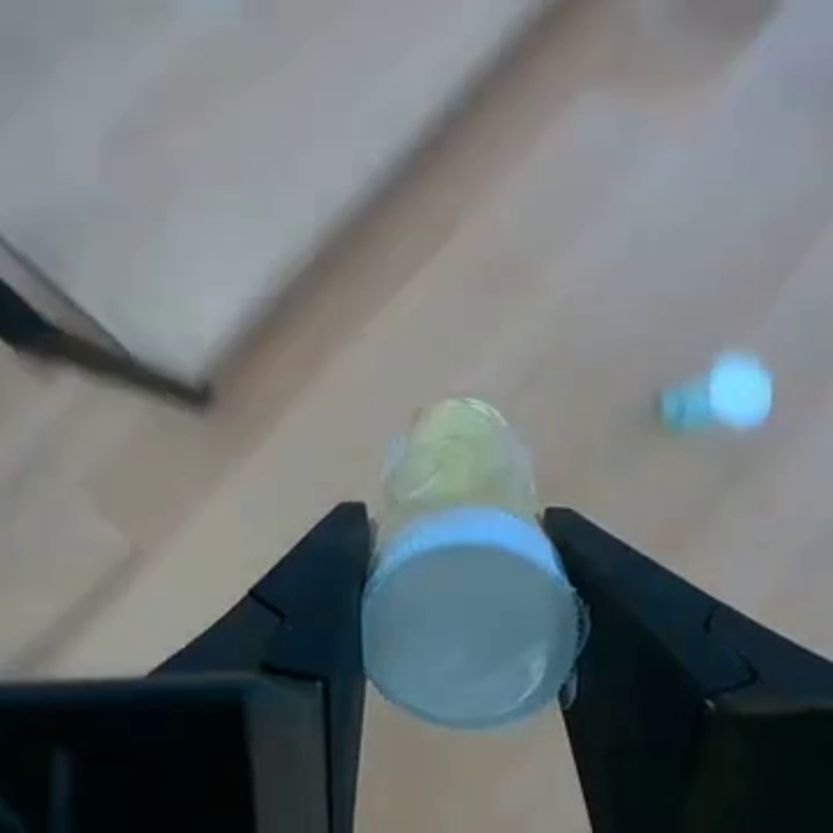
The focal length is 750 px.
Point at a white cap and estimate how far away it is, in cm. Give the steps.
Position in the image: (473, 623)
Endpoints: (472, 507), (472, 727)
Size in the image = 727 − 507 = 220 px
Actual size ≈ 2.6 cm
Depth = focal length × actual size ÷ size in the image = 750 × 2.6 ÷ 220 = 8.9 cm
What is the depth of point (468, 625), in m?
0.086
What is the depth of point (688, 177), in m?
0.378
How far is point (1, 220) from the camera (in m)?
0.319
